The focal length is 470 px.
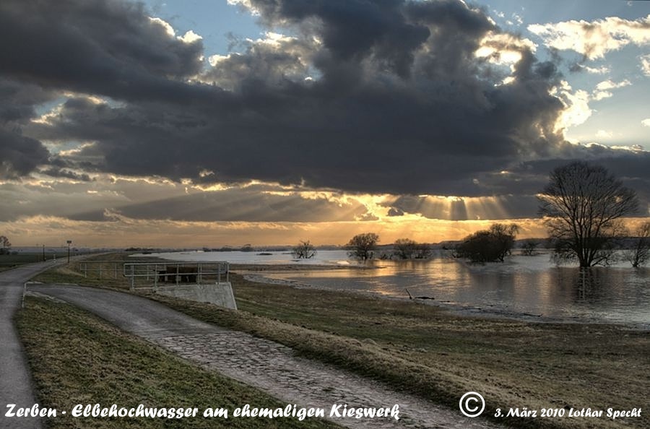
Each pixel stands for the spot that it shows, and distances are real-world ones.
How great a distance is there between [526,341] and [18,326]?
20.7 meters

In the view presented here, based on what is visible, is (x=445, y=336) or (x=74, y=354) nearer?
(x=74, y=354)

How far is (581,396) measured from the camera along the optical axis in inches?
468

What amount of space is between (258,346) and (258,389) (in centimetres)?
412

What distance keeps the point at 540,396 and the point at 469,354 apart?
6482 millimetres

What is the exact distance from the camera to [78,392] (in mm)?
7648

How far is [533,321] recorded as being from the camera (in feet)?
98.0

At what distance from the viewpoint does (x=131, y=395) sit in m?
7.96

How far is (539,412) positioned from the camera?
358 inches

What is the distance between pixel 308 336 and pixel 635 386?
9652mm

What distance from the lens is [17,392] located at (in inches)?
293

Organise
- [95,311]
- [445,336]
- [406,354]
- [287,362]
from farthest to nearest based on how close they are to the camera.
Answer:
[445,336] → [95,311] → [406,354] → [287,362]

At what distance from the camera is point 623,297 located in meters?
43.3

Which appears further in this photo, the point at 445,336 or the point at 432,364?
the point at 445,336

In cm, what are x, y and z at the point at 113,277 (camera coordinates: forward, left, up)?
(4297, 1942, -579)

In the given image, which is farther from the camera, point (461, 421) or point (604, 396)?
point (604, 396)

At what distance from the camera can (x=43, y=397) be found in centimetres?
722

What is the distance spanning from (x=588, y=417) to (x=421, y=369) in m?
3.48

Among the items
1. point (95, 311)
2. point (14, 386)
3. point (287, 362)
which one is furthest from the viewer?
point (95, 311)

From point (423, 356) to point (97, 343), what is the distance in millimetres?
9519

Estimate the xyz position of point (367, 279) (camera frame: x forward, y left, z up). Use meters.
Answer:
(74.62, -6.84, -10.28)

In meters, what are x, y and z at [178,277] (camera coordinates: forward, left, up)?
(26.39, 8.23, -3.56)

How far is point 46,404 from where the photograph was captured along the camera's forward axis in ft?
22.7
